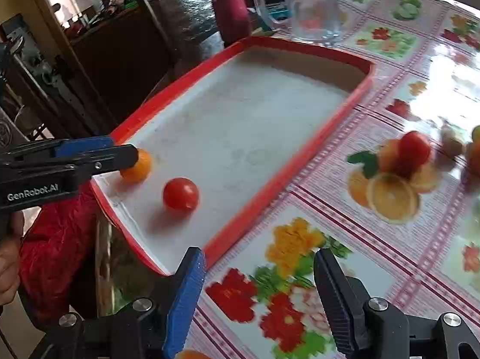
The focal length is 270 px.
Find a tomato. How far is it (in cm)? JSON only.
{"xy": [180, 193], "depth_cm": 20.0}
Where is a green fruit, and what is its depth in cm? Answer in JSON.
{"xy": [479, 133], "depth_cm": 18.5}
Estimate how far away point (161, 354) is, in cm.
6.1
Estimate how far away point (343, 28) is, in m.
0.38
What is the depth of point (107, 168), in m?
0.17
